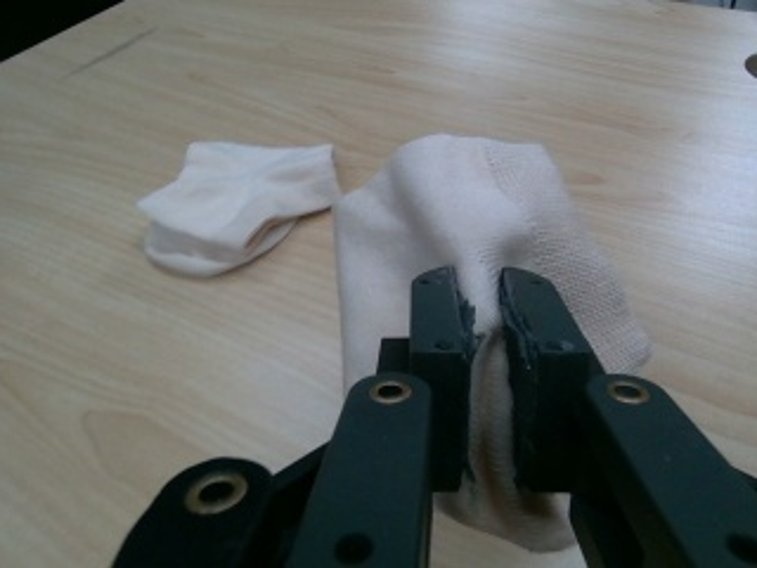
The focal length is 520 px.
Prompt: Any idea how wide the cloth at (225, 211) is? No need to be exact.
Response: 8 cm

